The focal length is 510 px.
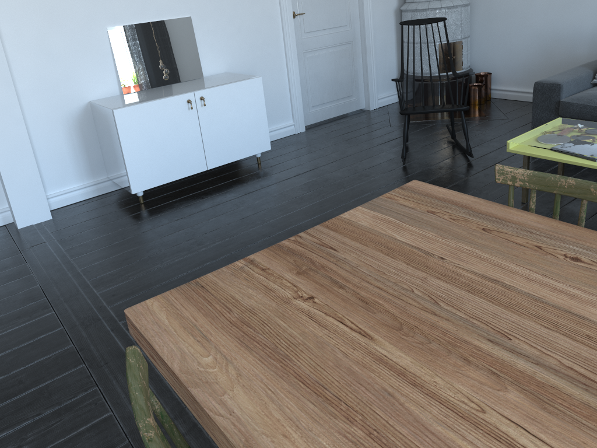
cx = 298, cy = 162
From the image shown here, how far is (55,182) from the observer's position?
384 centimetres

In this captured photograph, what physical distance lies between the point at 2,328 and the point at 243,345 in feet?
6.45

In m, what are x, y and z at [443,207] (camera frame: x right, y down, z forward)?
(0.43, 0.13, 1.52)

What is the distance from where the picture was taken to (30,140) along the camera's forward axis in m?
3.67

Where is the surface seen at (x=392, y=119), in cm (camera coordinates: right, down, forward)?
(95, -43, 521)

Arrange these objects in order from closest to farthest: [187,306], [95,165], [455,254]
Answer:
1. [187,306]
2. [455,254]
3. [95,165]

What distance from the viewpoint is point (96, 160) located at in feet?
13.1

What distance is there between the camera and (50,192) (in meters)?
3.83

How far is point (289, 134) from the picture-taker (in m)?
5.06

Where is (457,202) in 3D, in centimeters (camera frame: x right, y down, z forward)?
(48, 12, 154)

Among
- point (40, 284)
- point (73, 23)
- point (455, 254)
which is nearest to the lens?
point (455, 254)

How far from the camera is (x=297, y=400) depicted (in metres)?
0.87

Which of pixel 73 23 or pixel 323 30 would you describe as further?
pixel 323 30

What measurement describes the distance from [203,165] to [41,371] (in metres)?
2.03

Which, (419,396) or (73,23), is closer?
(419,396)

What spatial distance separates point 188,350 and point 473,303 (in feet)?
1.95

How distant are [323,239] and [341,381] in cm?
54

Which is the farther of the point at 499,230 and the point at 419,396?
the point at 499,230

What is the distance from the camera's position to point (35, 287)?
2.77 meters

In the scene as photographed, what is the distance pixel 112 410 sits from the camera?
1.87 m

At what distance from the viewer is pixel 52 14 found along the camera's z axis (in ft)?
11.8

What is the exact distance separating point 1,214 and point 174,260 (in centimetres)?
161

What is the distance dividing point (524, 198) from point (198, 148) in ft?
7.48
